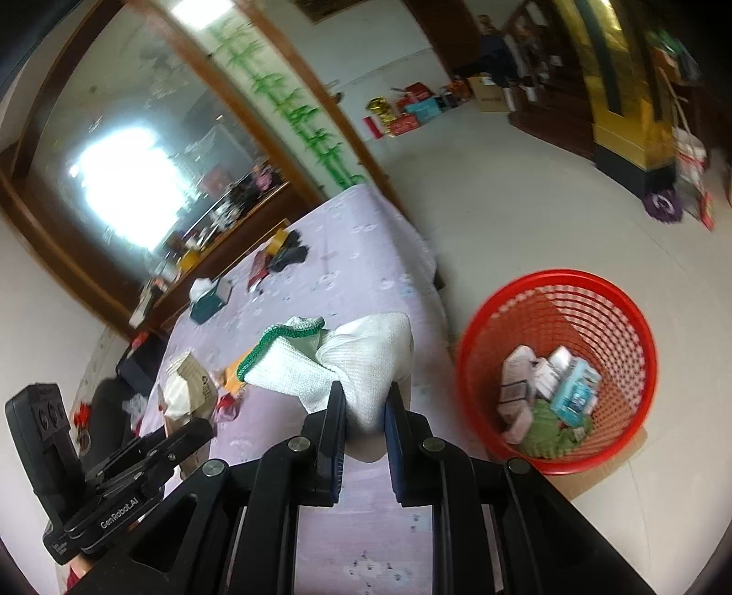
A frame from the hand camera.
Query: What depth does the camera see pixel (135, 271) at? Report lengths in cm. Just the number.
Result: 127.6
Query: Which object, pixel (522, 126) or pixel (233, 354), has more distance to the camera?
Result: pixel (522, 126)
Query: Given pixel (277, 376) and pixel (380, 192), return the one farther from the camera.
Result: pixel (380, 192)
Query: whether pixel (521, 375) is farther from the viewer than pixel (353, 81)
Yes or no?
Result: no
